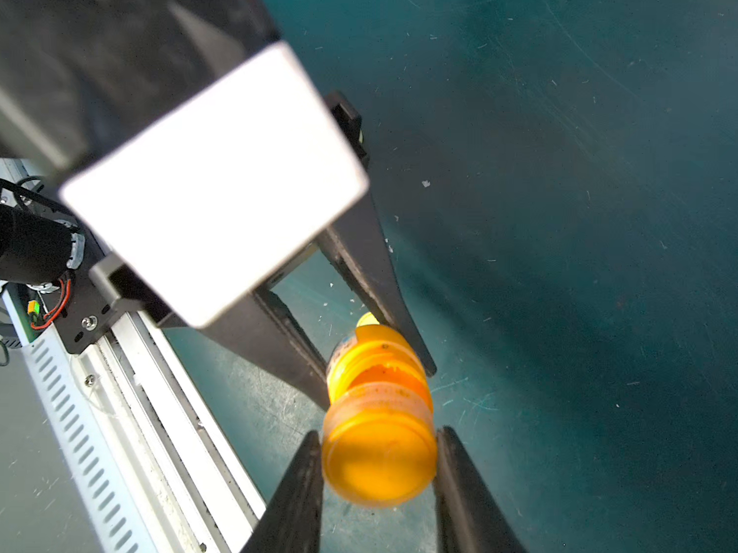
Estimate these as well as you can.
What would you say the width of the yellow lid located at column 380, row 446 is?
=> It's about 1.2 inches across.
